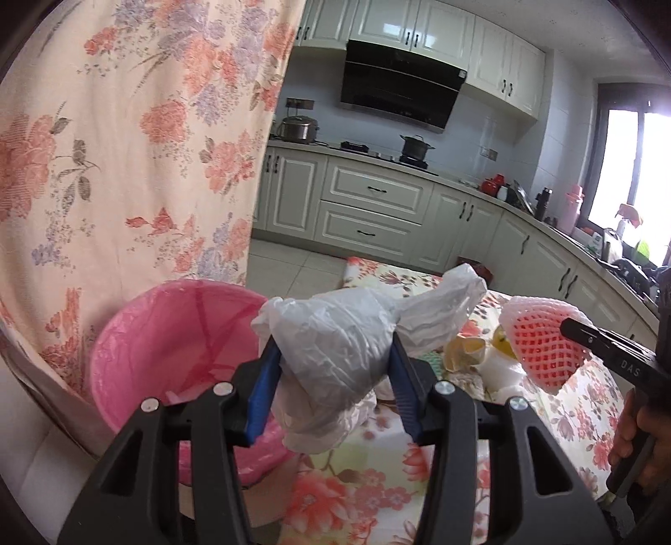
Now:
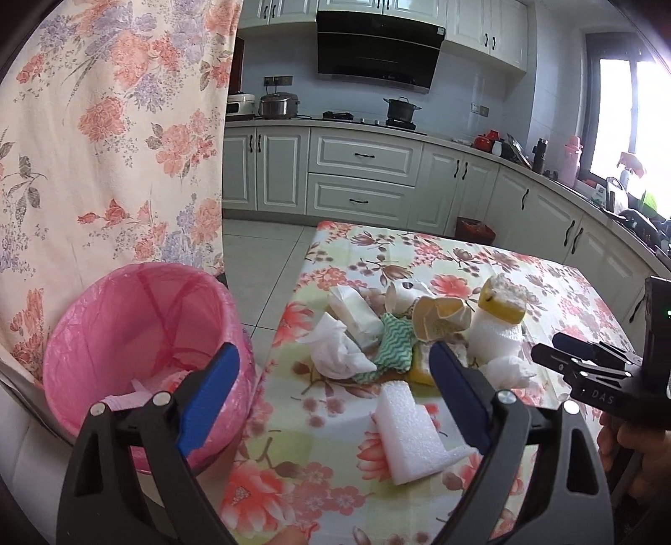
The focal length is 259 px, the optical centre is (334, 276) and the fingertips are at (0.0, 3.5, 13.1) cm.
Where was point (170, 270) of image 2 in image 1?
[231, 291]
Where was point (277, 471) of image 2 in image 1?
[340, 477]
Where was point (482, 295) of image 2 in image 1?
[495, 336]
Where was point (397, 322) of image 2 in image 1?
[431, 355]
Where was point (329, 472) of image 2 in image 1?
[383, 476]
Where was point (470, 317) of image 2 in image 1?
[484, 354]
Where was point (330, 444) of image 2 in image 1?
[381, 453]
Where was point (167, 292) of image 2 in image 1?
[221, 312]
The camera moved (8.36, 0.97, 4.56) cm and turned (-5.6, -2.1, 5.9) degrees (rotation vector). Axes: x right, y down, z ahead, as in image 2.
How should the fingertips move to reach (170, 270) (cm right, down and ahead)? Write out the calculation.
Same point in image 1: (231, 291)
Lens distortion: too large to triangulate
Estimated depth: about 27.3 cm
Right of the camera: about -20.2 cm
Down from the camera: about -0.8 cm
From the fingertips = (right, down, depth) - fingertips = (-20.2, -0.8, 27.3) - (0.0, 3.5, 13.1) = (-20.2, -4.3, 14.2) cm
Between the fingers? no
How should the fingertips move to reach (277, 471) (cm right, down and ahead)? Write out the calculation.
Same point in image 1: (340, 477)
Lens distortion: too large to triangulate
Estimated depth: about 17.6 cm
Right of the camera: about -5.0 cm
Down from the camera: about 17.1 cm
From the fingertips = (right, down, depth) - fingertips = (-5.0, 17.1, 17.6) - (0.0, 3.5, 13.1) = (-5.0, 13.6, 4.5) cm
Between the fingers? no
